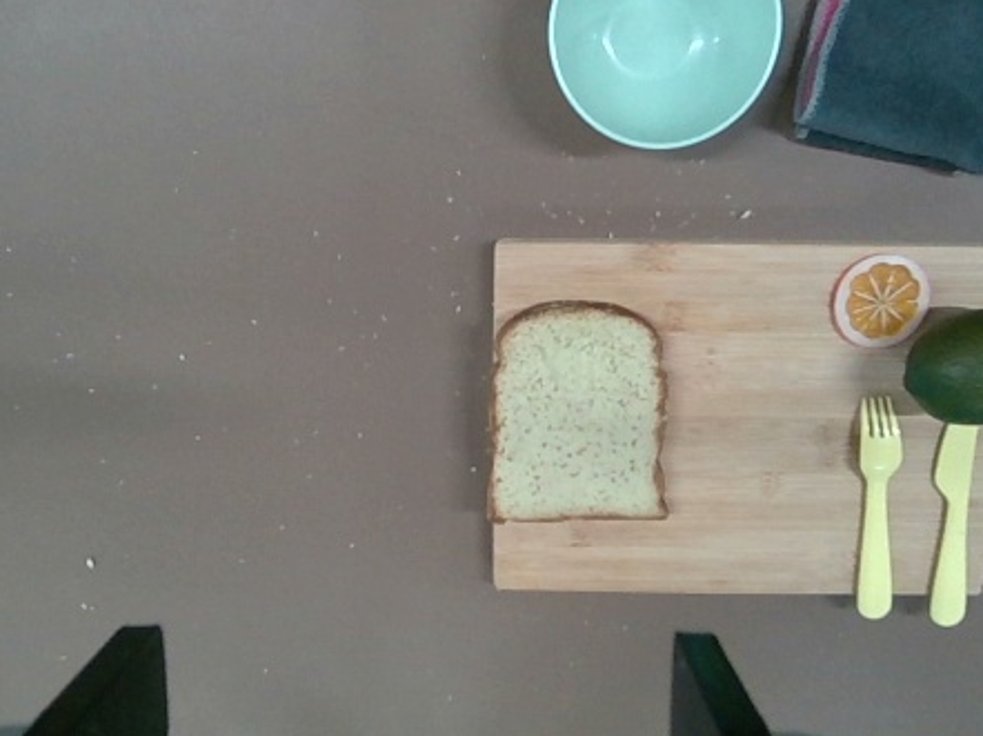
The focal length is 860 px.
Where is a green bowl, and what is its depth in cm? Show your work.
Pixel: (663, 23)
Endpoints: (550, 26), (779, 26)
Span in the image = 779 - 550 = 229 px
Real span ~ 11.7 cm
Distance = focal length * real span / span in the image = 860 * 11.7 / 229 = 43.9 cm
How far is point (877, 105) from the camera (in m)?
0.476
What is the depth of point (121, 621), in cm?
61.6
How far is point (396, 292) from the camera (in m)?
0.540
